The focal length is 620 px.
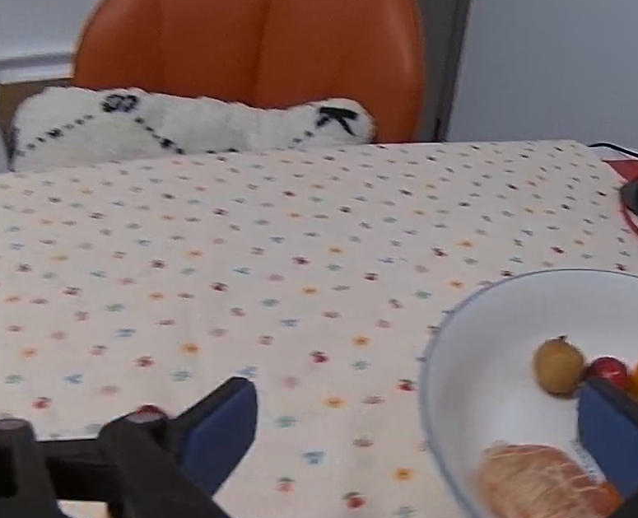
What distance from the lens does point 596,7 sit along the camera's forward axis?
3.792ft

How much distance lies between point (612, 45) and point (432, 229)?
988 mm

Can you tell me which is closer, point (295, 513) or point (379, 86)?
point (295, 513)

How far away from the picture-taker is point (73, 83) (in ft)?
2.497

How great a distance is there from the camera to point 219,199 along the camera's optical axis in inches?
17.22

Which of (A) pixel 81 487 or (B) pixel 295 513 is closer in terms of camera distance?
(A) pixel 81 487

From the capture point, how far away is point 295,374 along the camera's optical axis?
0.969ft

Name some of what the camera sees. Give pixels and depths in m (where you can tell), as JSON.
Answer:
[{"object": "small red fruit", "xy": [607, 372]}, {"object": "orange chair", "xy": [263, 38], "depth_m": 0.788}]

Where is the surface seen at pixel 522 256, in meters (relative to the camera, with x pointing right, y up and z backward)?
(0.136, 0.001, -0.394)

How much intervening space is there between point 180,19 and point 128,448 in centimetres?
78.0

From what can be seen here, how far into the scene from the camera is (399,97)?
0.680 meters

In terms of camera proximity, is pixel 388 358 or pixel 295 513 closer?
pixel 295 513

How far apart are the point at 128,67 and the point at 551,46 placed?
3.379 ft

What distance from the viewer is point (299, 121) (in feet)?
2.301

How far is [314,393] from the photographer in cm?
28.5

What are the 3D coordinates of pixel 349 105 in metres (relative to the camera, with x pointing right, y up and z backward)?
(0.033, 0.178, -0.697)

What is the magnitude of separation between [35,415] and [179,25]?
641 mm

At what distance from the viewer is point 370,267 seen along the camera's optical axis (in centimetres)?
37.0
